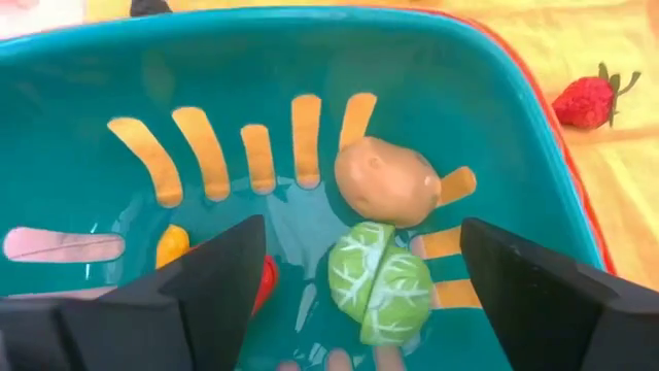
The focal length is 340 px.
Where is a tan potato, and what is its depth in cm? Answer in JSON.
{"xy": [386, 182], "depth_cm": 17.3}
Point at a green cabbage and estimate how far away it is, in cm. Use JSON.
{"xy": [381, 283], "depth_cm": 16.1}
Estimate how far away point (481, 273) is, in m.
0.094
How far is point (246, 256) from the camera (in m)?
0.096
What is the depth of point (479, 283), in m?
0.095
